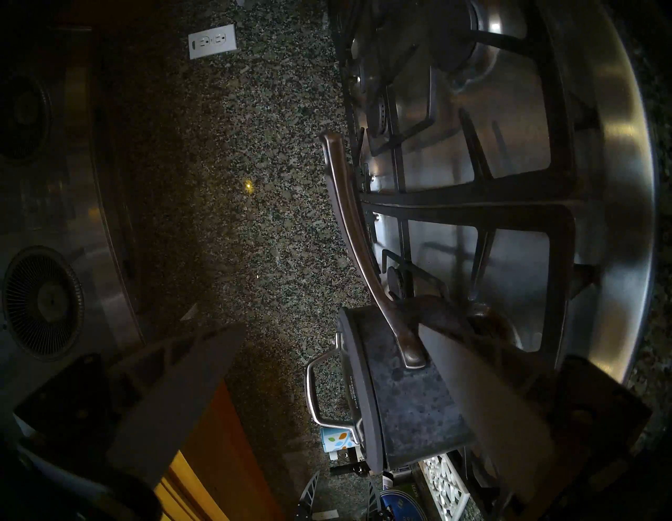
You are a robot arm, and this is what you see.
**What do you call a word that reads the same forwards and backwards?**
It is called a palindrome.

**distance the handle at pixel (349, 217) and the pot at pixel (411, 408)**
roughly 137 mm

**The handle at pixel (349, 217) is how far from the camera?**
roughly 159 mm

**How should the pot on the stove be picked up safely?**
Grip it firmly by its handle and keep it level, after checking that it isn't hot.

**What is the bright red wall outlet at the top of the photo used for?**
The outlet is white, not red.

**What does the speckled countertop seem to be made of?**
It seems to be made of granite or a similar speckled stone.

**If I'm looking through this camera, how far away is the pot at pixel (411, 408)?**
roughly 167 mm

